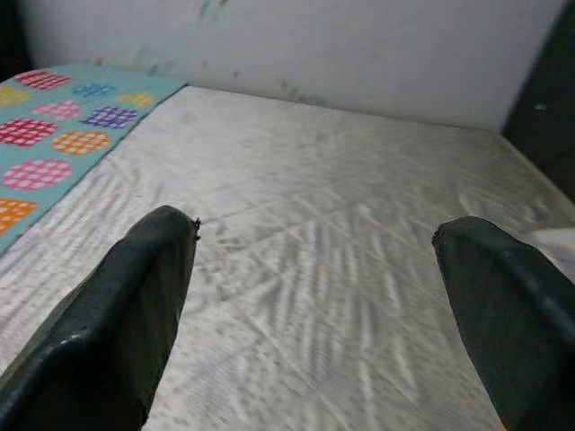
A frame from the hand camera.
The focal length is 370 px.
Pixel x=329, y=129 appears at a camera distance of 46 inches.
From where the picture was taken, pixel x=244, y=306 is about 22 inches away.
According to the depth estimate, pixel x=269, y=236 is 28 inches from the camera.
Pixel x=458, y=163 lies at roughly 43 inches from the camera.
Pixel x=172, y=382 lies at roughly 18 inches from the camera.
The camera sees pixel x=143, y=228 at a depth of 3 inches.
